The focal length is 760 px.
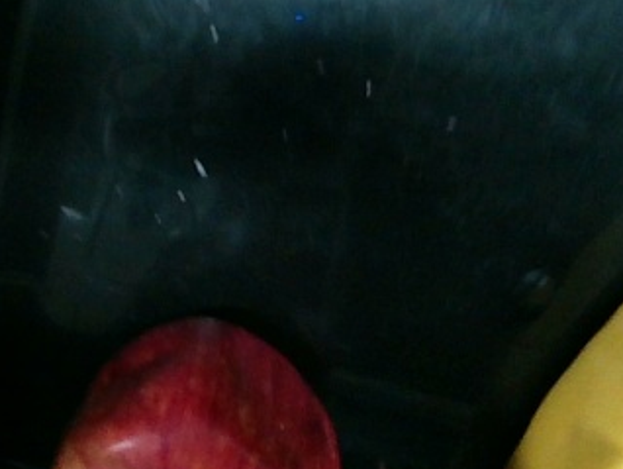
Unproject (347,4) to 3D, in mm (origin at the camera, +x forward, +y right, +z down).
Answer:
(190, 9, -57)

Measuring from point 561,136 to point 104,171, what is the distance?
12.1 centimetres

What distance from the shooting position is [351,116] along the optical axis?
0.657 ft

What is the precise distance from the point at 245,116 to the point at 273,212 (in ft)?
0.092

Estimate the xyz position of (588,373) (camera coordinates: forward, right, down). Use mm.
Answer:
(211, 71, 36)

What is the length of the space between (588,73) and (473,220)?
47 mm

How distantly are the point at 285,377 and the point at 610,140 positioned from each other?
0.103m

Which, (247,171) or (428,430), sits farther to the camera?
(428,430)

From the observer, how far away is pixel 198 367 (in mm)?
185

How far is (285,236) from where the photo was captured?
213mm

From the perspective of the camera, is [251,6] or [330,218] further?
[330,218]

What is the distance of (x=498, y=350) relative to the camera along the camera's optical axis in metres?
0.227

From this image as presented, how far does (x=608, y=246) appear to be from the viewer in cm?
21.5

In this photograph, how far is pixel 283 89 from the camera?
0.647 ft

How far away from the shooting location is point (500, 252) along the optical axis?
0.707 feet

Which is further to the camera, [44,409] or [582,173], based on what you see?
[44,409]

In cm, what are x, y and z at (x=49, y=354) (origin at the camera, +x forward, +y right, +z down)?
(22.5, -8.0, 3.6)

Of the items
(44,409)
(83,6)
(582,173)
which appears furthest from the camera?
(44,409)

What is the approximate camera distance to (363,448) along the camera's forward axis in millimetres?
239

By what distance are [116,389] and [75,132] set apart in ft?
0.228

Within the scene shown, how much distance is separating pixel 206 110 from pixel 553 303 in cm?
10.9

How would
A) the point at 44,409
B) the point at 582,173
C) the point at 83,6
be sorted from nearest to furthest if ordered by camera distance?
the point at 83,6
the point at 582,173
the point at 44,409

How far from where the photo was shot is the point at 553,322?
0.735 feet
